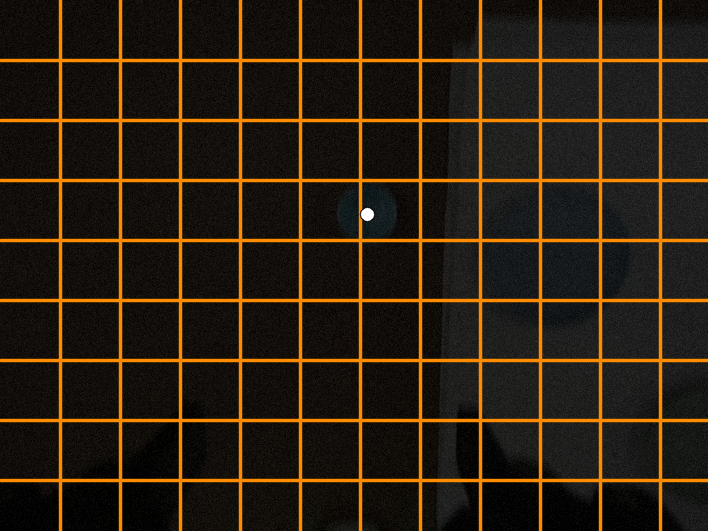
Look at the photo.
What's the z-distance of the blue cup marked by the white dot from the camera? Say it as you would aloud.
Twenty-four inches
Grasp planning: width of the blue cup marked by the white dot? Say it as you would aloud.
Three inches
